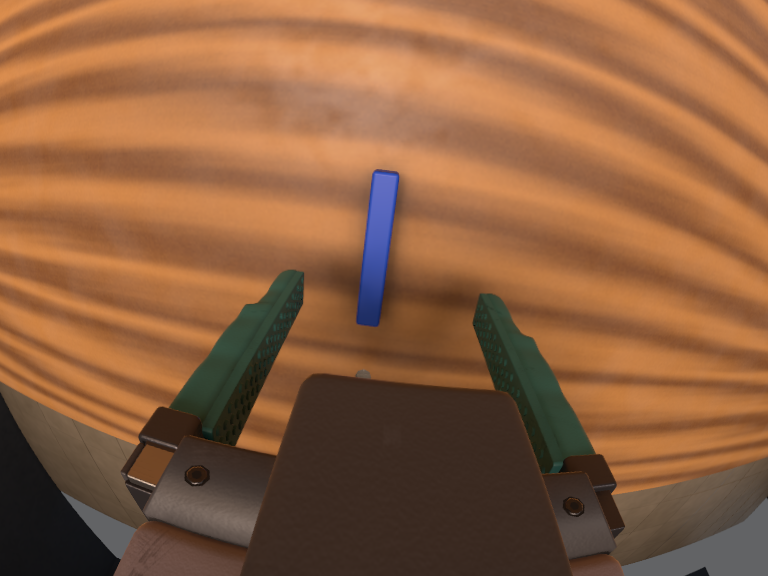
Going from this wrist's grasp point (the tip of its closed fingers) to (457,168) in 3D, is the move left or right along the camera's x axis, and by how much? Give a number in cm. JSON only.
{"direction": "right", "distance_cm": 3.7}

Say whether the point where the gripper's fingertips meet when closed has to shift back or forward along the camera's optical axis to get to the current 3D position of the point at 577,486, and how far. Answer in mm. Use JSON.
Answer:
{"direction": "back", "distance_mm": 112}

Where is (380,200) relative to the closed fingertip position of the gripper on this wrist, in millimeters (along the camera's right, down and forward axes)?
(-5, -50, 15)

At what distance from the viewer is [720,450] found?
0.296 m

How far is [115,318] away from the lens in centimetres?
24.0

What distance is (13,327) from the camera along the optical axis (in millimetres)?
257

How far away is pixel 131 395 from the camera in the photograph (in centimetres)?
27.4

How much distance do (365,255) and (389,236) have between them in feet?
0.055

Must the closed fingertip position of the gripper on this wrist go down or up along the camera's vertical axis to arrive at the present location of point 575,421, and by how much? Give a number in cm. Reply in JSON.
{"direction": "down", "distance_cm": 3.3}

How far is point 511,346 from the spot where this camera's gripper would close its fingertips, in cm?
6.4

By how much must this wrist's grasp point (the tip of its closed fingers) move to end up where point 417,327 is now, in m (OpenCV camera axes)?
(0.018, 0.020, 0.061)

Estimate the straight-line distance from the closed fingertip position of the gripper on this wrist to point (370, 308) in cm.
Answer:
4.3

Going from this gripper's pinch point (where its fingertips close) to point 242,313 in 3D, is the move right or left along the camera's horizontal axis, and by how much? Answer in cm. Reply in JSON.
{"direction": "left", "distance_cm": 5.3}

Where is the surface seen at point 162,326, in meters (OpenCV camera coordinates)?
(-0.167, 0.029, 0.239)

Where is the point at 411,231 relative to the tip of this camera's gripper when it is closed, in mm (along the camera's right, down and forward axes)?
(12, -37, 36)

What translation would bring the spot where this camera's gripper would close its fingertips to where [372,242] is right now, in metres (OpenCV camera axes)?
(-0.009, -0.029, 0.025)

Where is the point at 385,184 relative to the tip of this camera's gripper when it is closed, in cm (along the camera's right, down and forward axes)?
(-0.2, -5.7, 1.2)

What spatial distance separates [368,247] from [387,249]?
0.034ft

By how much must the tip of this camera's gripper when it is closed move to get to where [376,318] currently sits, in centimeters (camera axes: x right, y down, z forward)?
(-0.7, 1.3, 4.4)

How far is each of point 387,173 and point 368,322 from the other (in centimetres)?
8.6
